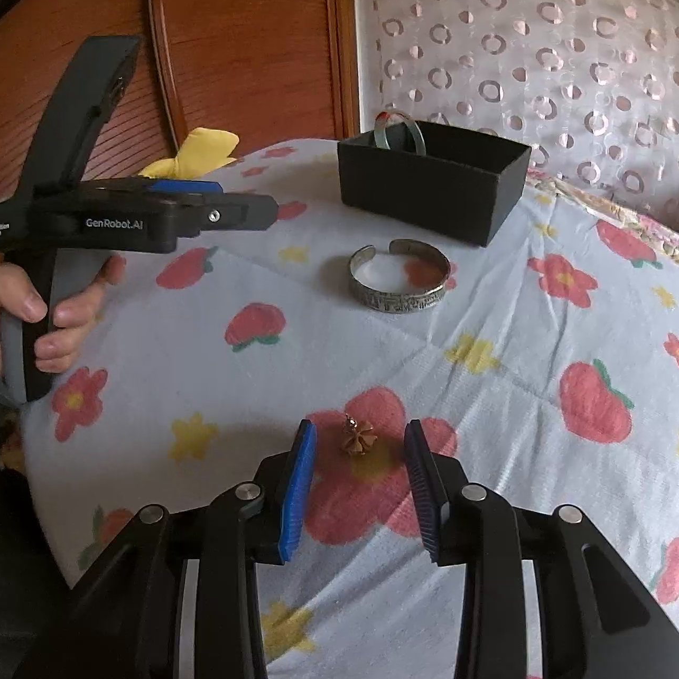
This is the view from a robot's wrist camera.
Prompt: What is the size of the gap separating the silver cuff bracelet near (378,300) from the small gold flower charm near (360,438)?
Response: 6.4 cm

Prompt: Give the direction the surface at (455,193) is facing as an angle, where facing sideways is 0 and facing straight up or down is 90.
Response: 1 deg

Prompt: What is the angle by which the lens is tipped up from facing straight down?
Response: 41 deg

